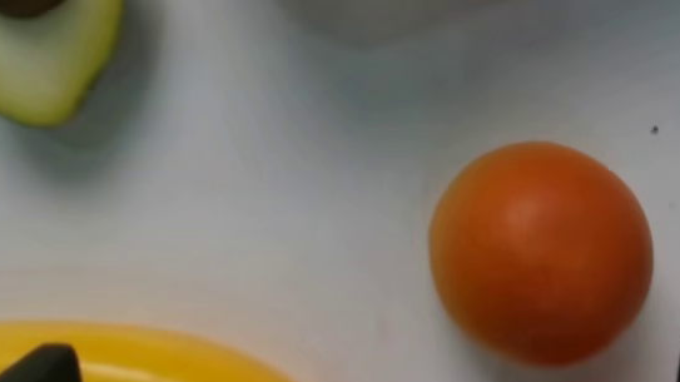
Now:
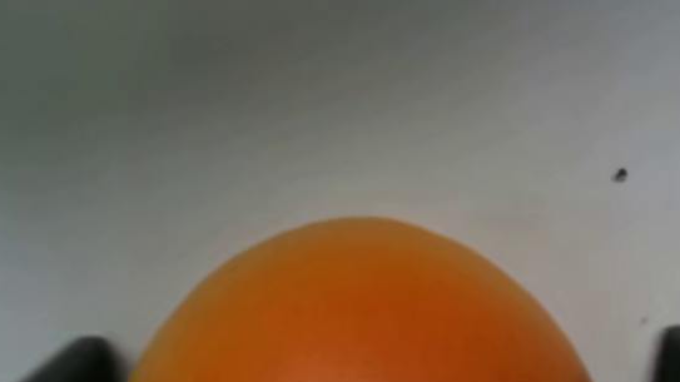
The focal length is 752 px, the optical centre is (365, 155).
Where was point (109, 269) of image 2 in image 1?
[414, 158]
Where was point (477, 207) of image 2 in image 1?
[595, 126]
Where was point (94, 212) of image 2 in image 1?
[408, 130]
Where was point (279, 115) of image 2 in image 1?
[495, 82]
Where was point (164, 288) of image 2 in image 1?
[440, 168]
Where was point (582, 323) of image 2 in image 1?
[654, 188]
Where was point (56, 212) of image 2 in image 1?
[391, 130]
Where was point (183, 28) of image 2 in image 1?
[451, 42]
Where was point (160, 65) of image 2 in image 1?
[440, 60]
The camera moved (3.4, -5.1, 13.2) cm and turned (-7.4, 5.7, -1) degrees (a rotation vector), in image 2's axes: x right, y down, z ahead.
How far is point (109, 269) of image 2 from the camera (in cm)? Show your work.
Same point in image 1: (414, 158)
Lens distortion: small
Corrected for the turn = (414, 158) rotated by (7.4, -5.7, 1) degrees = (340, 61)
Parallax in x = 340 - 109 = 231 px
Pixels from centre = 340 - 365 = -25 px
Depth = (focal length · move right - pixels from centre · move ahead) / parallax = (752 · 3.4 - (-25) · 13.2) / 231 = (2556.8 - (-330)) / 231 = 2886.8 / 231 = 12.5 cm
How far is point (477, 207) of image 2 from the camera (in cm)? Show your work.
Same point in image 1: (595, 126)
Lens distortion: small
Corrected for the turn = (595, 126) rotated by (7.4, -5.7, 1) degrees = (519, 33)
Parallax in y = 33 - 207 = -174 px
Pixels from centre = 33 - 155 = -122 px
Depth = (focal length · move down - pixels from centre · move ahead) / parallax = (752 · (-5.1) - (-122) · 13.2) / (-174) = (-3835.2 - (-1610.4)) / (-174) = -2224.8 / (-174) = 12.8 cm
